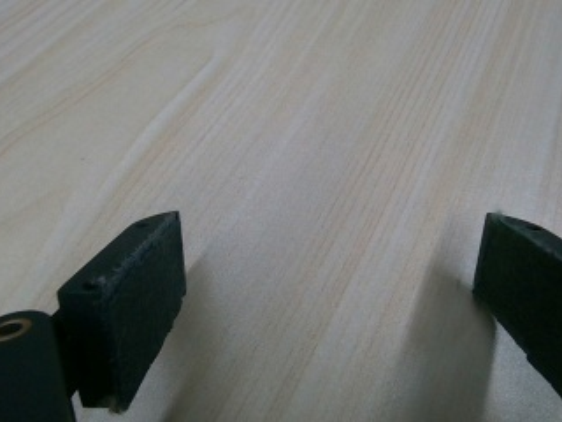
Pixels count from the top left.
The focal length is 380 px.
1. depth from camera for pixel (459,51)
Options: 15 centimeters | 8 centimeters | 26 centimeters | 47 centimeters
15 centimeters
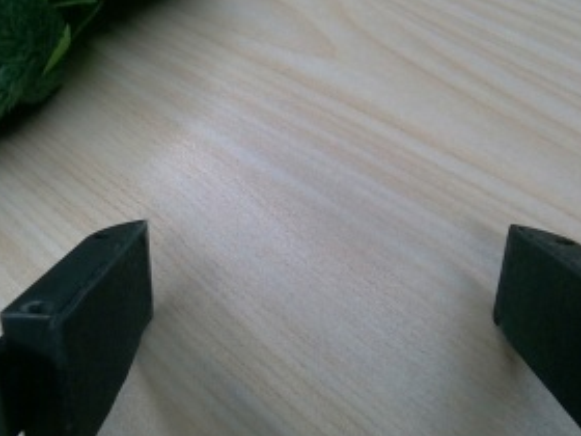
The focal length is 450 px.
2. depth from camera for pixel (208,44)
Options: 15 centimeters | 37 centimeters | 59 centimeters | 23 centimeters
15 centimeters
